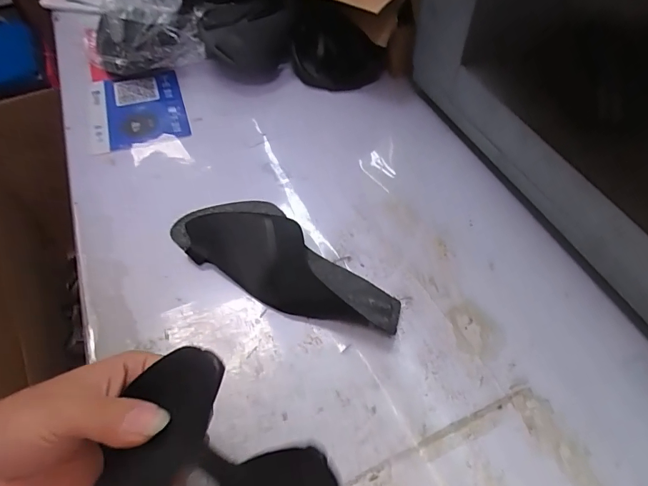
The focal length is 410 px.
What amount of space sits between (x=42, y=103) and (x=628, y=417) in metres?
1.36

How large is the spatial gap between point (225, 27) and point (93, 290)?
42.4 cm

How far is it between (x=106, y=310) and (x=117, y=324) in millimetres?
19

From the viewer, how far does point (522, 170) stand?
44.5cm

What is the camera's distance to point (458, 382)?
0.35 metres

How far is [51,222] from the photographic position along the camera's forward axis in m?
1.15

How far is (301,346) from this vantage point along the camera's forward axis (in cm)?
37.8

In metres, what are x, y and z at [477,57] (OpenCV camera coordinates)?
(0.170, -0.204, 0.446)

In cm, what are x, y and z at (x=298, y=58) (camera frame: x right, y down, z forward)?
(-3.8, -28.1, 63.3)

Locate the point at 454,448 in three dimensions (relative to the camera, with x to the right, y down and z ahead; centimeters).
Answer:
(10.4, 16.3, 32.3)

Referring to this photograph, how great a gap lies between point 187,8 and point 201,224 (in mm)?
431

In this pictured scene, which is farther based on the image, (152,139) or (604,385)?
(152,139)

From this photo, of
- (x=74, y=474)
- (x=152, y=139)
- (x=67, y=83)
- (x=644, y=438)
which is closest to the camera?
(x=74, y=474)

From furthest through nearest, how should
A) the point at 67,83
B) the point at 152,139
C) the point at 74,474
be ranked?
1. the point at 67,83
2. the point at 152,139
3. the point at 74,474

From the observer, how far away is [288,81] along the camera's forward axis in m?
0.61

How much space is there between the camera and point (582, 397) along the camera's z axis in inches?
13.46

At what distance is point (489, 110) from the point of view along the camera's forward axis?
456mm

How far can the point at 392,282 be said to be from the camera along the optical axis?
41.7 cm

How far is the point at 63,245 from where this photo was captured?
3.744ft

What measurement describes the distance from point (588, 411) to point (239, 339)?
1.005 ft

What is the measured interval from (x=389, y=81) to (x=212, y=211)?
1.104 ft

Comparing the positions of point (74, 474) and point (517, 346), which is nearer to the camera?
point (74, 474)

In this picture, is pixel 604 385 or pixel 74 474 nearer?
pixel 74 474
